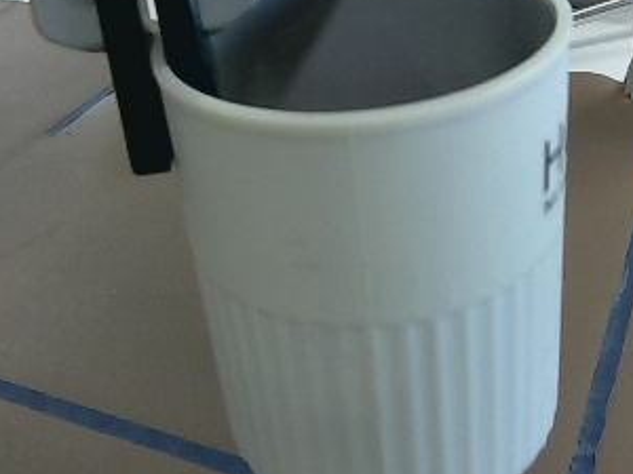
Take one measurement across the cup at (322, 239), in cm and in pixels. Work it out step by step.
Physical size ≈ 8.4 cm
Edge pixels: (190, 239), (562, 239)
Size in the image = 562 - 190 = 372 px
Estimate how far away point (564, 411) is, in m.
0.434
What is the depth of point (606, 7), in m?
1.009
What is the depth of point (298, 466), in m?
0.233
